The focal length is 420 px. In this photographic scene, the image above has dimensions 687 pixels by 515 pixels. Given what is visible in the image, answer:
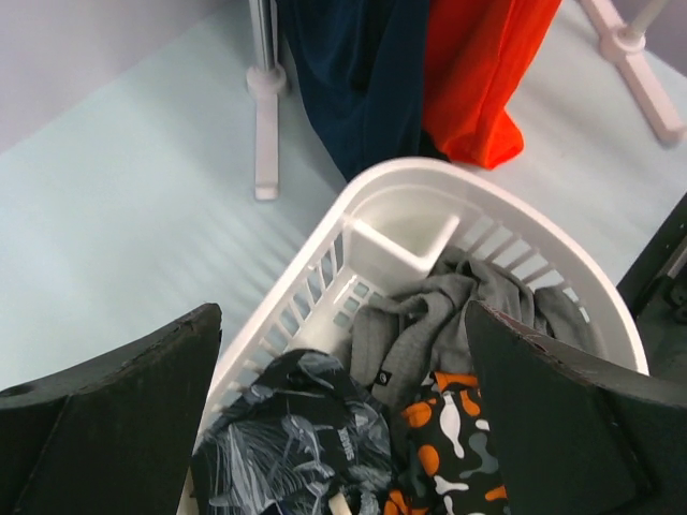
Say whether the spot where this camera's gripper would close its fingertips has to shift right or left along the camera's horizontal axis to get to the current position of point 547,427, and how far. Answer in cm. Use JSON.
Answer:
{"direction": "right", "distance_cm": 4.5}

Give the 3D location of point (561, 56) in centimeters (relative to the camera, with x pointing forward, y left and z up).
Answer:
(65.8, -34.0, 31.4)

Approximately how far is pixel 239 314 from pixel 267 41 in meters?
0.34

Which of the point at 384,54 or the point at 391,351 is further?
the point at 391,351

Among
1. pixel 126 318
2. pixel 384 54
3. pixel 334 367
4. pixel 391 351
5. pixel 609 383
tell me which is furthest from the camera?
pixel 126 318

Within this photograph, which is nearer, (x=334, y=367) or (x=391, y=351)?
(x=334, y=367)

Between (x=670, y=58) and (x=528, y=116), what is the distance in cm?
28.1

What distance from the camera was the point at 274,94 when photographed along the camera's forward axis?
577 mm

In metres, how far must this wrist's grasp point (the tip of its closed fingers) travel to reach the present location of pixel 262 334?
0.22

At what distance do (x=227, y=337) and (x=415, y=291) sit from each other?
0.23m

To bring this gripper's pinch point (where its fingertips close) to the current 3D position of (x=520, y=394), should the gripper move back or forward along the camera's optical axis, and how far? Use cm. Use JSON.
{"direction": "back", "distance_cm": 4.7}

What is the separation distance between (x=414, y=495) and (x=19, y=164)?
612 mm

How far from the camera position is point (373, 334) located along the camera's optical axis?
1.478 ft

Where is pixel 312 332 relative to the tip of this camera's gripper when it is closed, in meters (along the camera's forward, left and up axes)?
(0.336, 0.036, -0.070)

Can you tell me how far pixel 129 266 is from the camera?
1.681 feet

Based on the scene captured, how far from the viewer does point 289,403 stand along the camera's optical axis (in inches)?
14.27

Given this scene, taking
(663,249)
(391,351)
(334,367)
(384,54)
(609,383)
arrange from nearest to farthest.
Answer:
1. (609,383)
2. (384,54)
3. (334,367)
4. (391,351)
5. (663,249)

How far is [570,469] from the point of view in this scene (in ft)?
0.26

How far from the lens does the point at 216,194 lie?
548 mm

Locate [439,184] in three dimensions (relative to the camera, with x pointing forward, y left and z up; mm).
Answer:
(409, -91, 70)

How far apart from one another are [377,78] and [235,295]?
0.31m

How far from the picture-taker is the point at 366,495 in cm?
34.7

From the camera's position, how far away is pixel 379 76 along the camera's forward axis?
0.32m

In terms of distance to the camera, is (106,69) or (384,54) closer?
(384,54)

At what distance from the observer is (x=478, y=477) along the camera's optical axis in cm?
33.1

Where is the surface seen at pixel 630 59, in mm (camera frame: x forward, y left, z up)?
(637, -435, 299)
